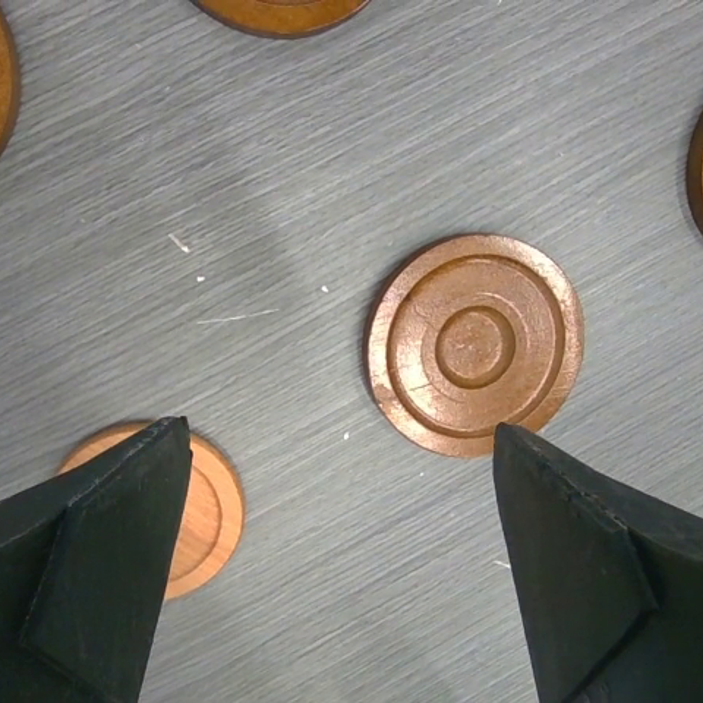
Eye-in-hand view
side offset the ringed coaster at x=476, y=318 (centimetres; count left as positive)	-6.3
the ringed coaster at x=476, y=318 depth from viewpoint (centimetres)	30.3
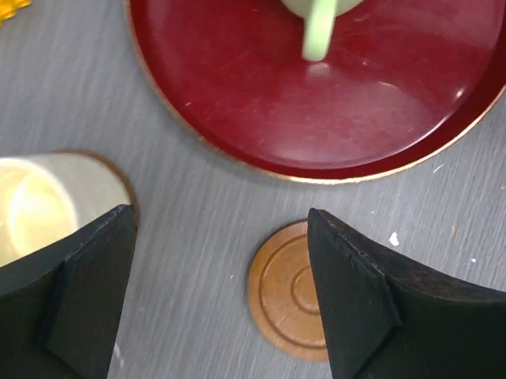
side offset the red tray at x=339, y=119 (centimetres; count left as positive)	-9.2
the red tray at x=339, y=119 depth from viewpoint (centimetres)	31.4
